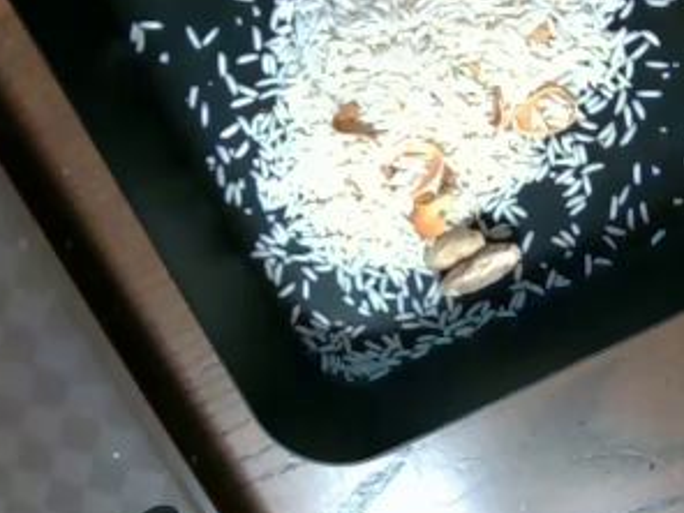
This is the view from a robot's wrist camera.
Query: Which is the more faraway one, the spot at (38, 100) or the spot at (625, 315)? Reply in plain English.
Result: I think the spot at (38, 100).
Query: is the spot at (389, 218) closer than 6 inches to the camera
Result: no
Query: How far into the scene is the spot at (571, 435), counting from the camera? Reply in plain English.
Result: It's 10 inches away.
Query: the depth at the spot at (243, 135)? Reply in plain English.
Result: Roughly 9 inches.
